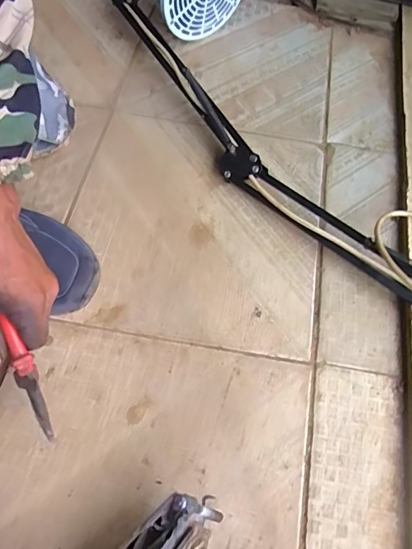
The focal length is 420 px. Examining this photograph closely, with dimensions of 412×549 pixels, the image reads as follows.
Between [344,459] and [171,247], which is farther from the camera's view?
[171,247]

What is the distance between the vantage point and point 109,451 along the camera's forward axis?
0.404 metres

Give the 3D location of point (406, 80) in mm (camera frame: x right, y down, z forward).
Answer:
(284, -275, 544)

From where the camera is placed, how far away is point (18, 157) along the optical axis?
37.0 cm

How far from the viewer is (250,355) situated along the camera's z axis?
43.5cm

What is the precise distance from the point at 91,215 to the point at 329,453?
1.189ft

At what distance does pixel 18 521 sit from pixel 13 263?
0.217 metres

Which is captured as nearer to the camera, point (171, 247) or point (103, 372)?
point (103, 372)

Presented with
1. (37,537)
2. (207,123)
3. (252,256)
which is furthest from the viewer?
(207,123)

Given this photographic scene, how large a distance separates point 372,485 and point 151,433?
209mm

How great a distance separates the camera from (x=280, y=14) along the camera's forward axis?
2.010 feet

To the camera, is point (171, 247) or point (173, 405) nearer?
point (173, 405)

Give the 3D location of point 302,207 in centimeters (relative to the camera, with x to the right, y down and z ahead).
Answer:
(11.6, -8.1, 48.4)

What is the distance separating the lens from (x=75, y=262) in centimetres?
44.9

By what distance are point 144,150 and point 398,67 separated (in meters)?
0.384

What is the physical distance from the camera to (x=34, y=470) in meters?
0.402

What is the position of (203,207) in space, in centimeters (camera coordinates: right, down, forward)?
(-0.1, -8.3, 50.4)

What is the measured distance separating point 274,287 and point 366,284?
10.5cm

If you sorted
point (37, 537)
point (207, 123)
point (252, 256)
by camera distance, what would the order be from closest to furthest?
point (37, 537), point (252, 256), point (207, 123)

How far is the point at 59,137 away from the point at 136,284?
222 mm

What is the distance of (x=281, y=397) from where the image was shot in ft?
1.376

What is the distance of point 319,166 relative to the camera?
517mm

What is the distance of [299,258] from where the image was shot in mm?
476
